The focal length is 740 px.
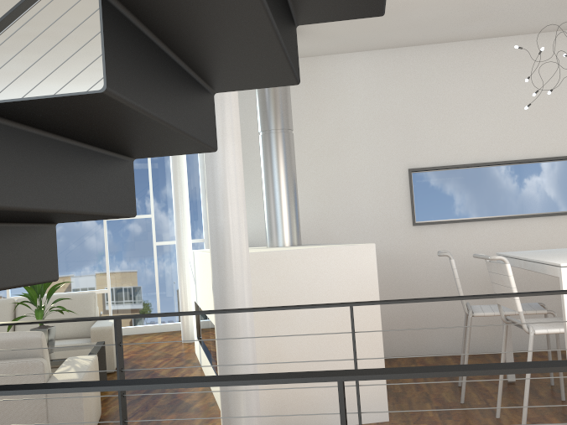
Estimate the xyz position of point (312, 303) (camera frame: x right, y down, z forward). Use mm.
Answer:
(135, 426, 3521)

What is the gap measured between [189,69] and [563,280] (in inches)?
71.7

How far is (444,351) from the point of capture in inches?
208

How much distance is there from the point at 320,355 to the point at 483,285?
7.01 ft

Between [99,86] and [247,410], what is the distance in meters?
4.75

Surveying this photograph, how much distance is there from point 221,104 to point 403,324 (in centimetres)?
302

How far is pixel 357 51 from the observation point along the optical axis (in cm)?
538

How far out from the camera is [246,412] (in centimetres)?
274

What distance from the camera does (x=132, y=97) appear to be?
1.31 m

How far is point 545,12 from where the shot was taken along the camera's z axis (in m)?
4.74

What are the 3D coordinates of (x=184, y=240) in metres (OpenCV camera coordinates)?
(-0.90, 0.25, 6.78)

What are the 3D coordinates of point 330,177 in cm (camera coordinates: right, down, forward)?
(34, -26, 539)

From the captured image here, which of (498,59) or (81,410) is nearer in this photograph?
(81,410)

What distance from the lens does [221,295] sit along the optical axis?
9.02 ft

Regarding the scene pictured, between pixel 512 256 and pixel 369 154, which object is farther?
pixel 369 154

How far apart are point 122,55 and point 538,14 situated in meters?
4.12

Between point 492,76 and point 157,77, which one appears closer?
point 157,77

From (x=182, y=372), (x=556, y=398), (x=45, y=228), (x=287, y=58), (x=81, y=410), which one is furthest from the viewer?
(x=182, y=372)

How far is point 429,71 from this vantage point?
5339mm

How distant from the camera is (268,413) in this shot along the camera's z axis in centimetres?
346

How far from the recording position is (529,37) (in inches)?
207

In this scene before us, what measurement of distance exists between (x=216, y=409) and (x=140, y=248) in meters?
3.96

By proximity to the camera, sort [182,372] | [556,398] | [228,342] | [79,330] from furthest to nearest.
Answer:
1. [79,330]
2. [182,372]
3. [556,398]
4. [228,342]
